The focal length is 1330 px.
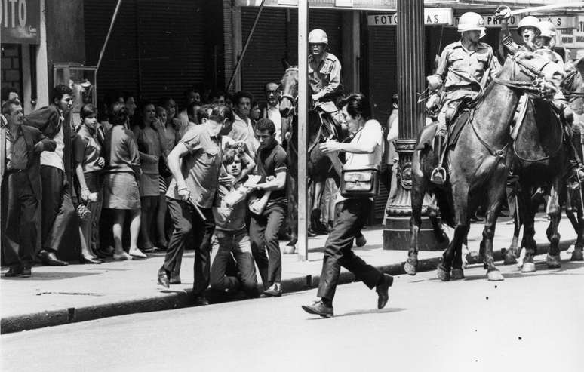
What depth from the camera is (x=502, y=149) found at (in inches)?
585

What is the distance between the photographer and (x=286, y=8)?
70.7 feet

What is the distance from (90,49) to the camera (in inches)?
699

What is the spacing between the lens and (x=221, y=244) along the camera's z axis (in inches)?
545

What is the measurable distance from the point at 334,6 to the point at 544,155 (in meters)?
5.29

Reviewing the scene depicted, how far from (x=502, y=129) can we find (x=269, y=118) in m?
5.64

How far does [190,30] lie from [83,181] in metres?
4.29

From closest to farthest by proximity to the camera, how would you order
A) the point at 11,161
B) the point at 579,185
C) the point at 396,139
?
the point at 11,161
the point at 579,185
the point at 396,139

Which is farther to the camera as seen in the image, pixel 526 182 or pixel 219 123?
pixel 526 182

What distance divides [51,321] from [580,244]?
803cm

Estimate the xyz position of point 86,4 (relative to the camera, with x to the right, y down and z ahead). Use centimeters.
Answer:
(-273, -242, 1770)

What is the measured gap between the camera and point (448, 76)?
1587 centimetres

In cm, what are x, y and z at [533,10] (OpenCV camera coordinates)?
(434, -315, 2398)

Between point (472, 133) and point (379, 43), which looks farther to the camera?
point (379, 43)

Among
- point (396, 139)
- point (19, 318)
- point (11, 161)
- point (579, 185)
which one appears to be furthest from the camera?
point (396, 139)

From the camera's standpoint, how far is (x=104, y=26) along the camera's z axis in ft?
59.2

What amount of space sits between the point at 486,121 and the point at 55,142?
4.96 m

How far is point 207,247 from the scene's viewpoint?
1384 cm

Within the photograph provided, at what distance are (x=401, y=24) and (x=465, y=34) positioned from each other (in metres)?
2.21

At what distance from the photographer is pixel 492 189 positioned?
49.2ft

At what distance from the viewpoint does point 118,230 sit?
16.8 m

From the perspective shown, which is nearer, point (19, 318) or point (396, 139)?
point (19, 318)

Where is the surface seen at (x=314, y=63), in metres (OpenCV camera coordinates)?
(0.30, -1.65, 17.83)
